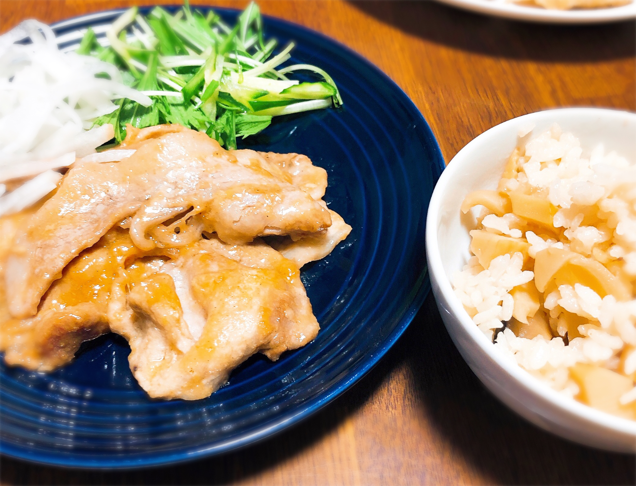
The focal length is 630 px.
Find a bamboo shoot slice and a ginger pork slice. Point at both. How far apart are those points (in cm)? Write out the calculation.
Bamboo shoot slice: at (495, 247), depth ≈ 24.5 cm
Ginger pork slice: at (153, 204), depth ≈ 27.4 cm
Difference across the image ≈ 14.3 cm
Depth difference = 27.4 - 24.5 = 2.9 cm
Straight-line distance = √(difference across the image² + depth difference²) = √(14.3² + 2.9²) = 14.6 cm
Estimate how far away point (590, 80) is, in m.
0.410
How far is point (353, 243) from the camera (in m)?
0.296
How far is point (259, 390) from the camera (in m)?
0.247
